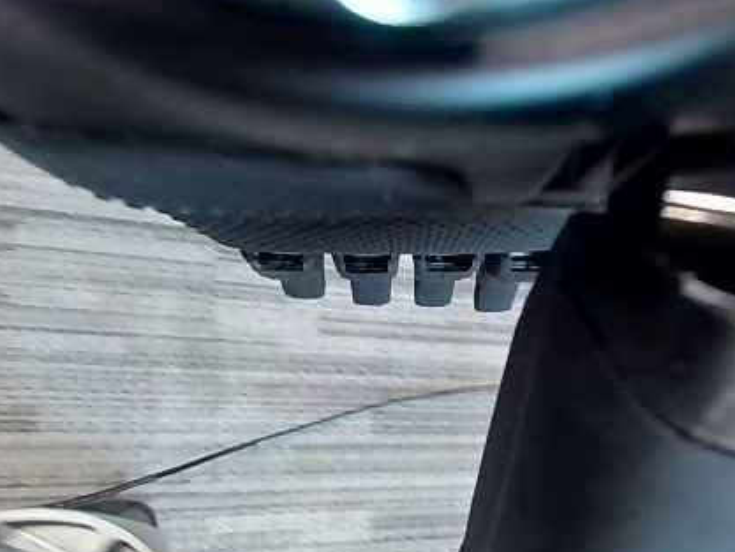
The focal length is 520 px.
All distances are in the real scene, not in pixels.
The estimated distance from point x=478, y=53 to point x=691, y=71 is 2.0 centimeters.
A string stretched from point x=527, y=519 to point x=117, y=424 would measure 58.3 centimeters.
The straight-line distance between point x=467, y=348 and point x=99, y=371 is 41.4 centimeters.
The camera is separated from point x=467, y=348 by 65.2 centimeters.
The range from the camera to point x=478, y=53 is 5.1 centimeters.
